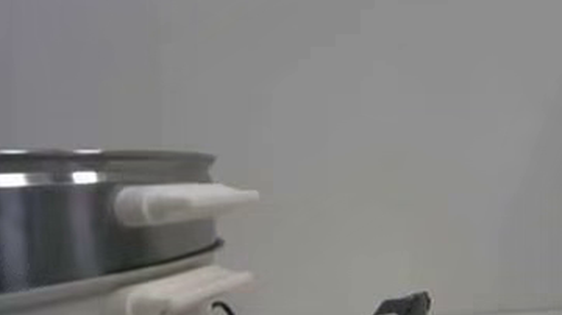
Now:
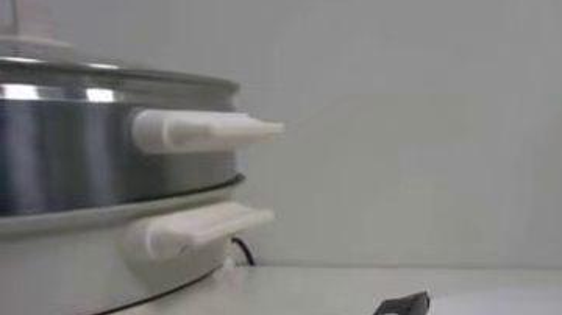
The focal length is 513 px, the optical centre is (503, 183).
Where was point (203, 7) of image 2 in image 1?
[183, 80]
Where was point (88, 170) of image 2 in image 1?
[72, 246]
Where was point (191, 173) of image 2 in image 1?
[171, 242]
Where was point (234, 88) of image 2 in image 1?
[210, 160]
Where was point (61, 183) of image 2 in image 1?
[46, 260]
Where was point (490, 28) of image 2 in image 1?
[456, 85]
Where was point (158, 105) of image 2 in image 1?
[138, 182]
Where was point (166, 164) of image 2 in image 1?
[146, 235]
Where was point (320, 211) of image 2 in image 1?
[301, 268]
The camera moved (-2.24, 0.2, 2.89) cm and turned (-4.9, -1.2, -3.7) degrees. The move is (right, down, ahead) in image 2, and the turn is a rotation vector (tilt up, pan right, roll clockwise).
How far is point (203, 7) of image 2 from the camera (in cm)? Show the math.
Same point in image 1: (183, 80)
Lens distortion: small
Without the rotation = (183, 80) rotated by (4.9, 1.2, 3.7) degrees = (199, 15)
Disparity in y = 15 − 7 = 8 px, too small to triangulate
Estimated depth ≈ 64.5 cm
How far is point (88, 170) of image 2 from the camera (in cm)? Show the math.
Same point in image 1: (72, 246)
Lens distortion: too large to triangulate
Estimated depth ≈ 25.6 cm
